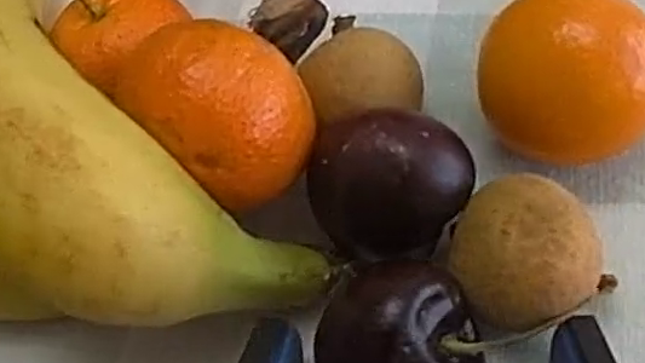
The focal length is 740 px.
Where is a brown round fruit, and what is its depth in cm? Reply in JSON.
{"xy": [524, 252], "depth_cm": 11.8}
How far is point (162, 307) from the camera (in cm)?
10.6
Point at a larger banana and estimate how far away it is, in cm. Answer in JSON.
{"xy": [27, 165], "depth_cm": 9.5}
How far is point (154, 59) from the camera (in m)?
0.121
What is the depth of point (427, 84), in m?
0.168
